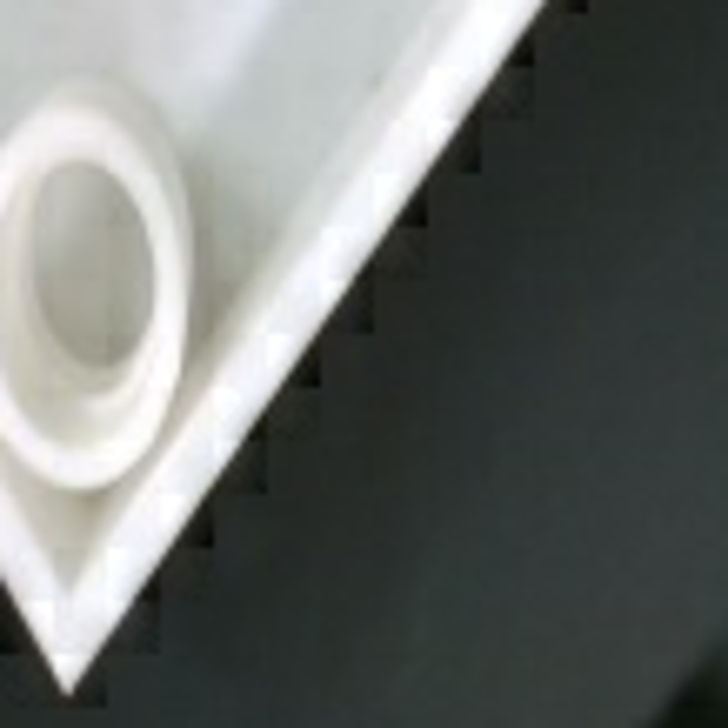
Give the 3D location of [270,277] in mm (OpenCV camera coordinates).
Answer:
(-15, -8, 166)

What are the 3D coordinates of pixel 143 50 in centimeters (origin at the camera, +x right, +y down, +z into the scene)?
(-3.6, -2.9, 17.3)

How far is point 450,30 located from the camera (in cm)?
15.4

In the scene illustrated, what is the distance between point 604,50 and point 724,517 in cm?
5.5

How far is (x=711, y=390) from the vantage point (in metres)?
0.20

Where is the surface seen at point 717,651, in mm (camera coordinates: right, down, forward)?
(67, 31, 204)

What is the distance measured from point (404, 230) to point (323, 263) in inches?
1.35

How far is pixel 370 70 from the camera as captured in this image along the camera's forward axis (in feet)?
0.58

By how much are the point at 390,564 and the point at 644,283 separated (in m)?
0.05

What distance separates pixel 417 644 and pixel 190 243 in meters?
0.06

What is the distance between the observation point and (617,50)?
18.7 centimetres

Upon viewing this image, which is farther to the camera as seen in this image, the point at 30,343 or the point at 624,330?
the point at 624,330

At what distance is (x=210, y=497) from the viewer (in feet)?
0.62

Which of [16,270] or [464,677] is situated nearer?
[16,270]

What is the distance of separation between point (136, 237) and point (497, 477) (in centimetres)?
6.9

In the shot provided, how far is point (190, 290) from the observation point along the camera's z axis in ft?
0.54

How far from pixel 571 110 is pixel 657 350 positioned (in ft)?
0.10

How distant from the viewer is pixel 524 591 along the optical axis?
19.8cm

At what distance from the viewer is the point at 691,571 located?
20.1cm

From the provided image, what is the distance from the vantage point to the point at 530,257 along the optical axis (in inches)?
7.47
